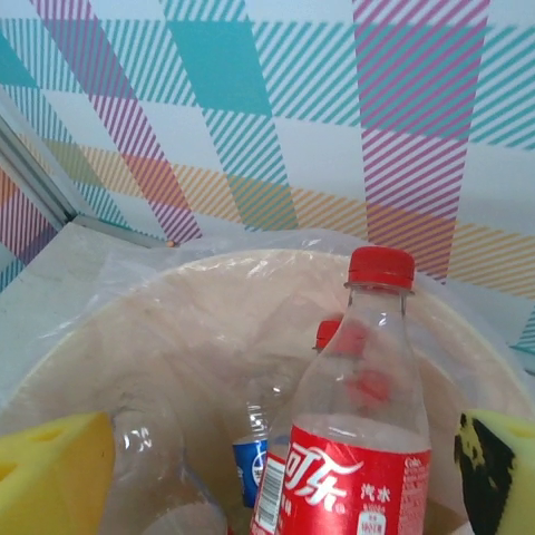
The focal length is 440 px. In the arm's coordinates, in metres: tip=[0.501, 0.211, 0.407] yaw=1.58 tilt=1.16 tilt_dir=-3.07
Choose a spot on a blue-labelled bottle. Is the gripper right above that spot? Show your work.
Blue-labelled bottle: at (251, 469)
Going straight down, the gripper lands at: (324, 522)
Offset right in the image ≈ -0.055 m
Offset up in the image ≈ 0.051 m
Image right, in the arm's axes = (cos(yaw), sin(yaw)) = (cos(1.58), sin(1.58)) = (-0.009, 1.000)
Image up, in the arm's axes = (-sin(yaw), cos(yaw)) = (-1.000, -0.009)
Move = offset right * image right + offset up * image up = -0.055 * (-0.009, 1.000) + 0.051 * (-1.000, -0.009) = (-0.051, -0.055) m
Target = tip + move = (0.501, 0.211) + (-0.051, -0.055) = (0.450, 0.156) m
Length of the move = sqrt((-0.051)^2 + (-0.055)^2) = 0.075 m
Lined up (within 0.02 m)? 0.075 >= 0.02, so no
